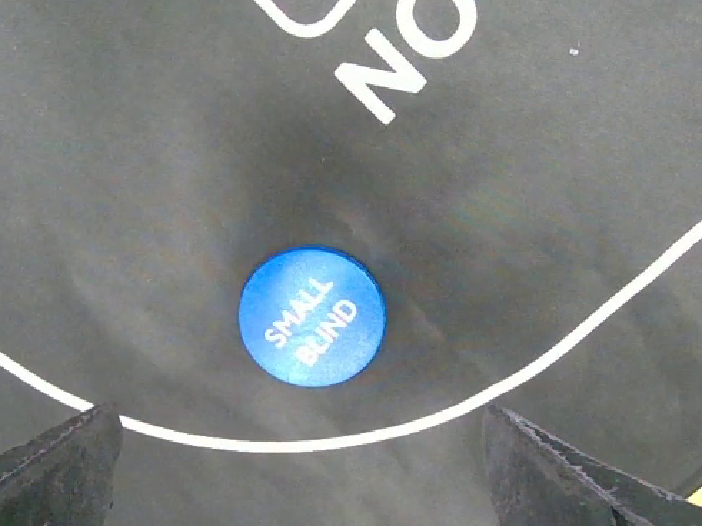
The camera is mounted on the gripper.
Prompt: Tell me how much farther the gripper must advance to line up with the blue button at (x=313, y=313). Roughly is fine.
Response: 6 centimetres

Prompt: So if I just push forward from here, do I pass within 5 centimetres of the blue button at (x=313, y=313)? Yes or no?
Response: yes

